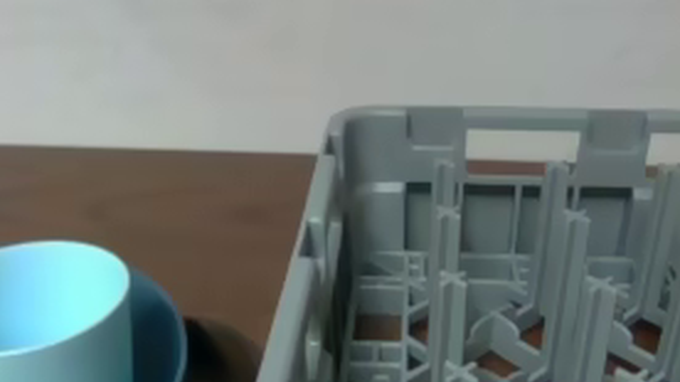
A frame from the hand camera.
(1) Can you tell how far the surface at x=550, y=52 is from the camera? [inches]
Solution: 22.7 inches
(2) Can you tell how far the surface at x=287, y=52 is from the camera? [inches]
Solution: 23.5 inches
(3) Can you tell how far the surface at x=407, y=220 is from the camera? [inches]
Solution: 13.7 inches
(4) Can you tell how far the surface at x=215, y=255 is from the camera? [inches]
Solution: 19.2 inches
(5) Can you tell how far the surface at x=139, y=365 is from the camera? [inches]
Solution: 13.1 inches
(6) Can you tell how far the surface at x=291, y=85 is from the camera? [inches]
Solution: 23.9 inches
